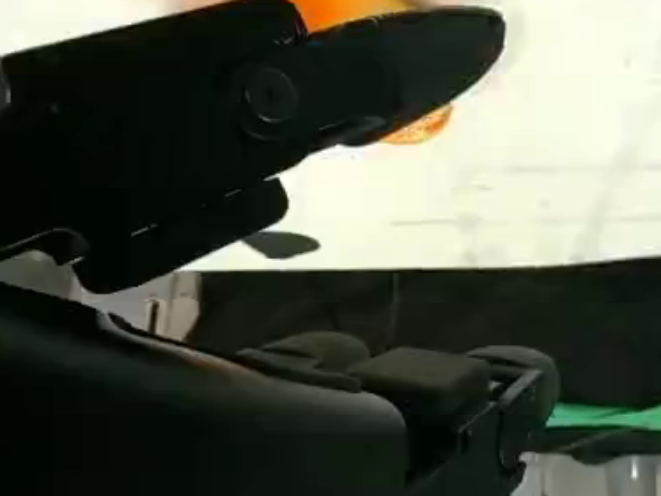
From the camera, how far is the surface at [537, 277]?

Approximately 84 cm

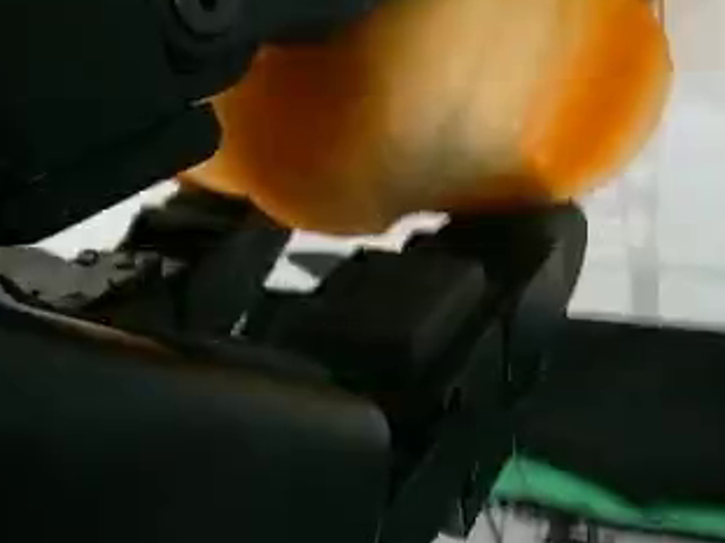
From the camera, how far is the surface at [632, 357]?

Approximately 75 cm

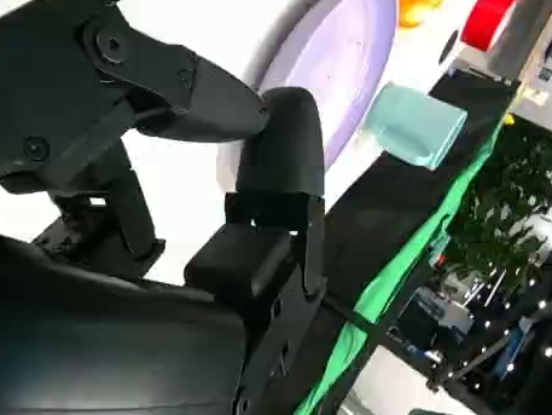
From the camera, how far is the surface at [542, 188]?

Approximately 392 cm

